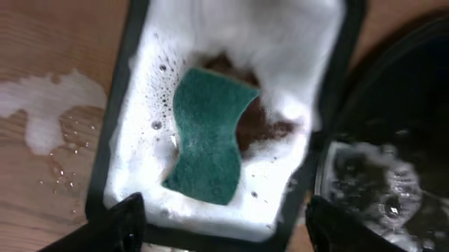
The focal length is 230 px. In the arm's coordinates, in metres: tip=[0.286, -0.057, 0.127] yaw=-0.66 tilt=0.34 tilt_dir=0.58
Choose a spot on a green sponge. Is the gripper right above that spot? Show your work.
Green sponge: pixel (207, 136)
Going straight down, the gripper lands at: (211, 147)
Gap right in the image ≈ -0.003 m
Gap up in the image ≈ 0.009 m
Image right, in the arm's axes = (cos(yaw), sin(yaw)) = (cos(-0.66), sin(-0.66)) = (0.790, -0.613)
Image up, in the arm's axes = (-sin(yaw), cos(yaw)) = (0.613, 0.790)
Move = gap right × image right + gap up × image up = -0.003 × (0.790, -0.613) + 0.009 × (0.613, 0.790) = (0.003, 0.009) m
New position = tip + move = (0.286, -0.057) + (0.003, 0.009) = (0.289, -0.048) m
Distance to move = √(0.003² + 0.009²) = 0.009 m
Lined up (within 0.02 m)? 0.009 < 0.02, so yes
